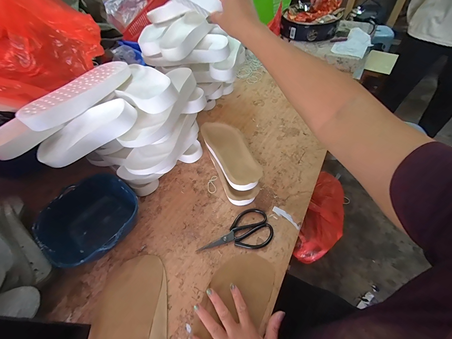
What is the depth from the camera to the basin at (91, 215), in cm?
45.7
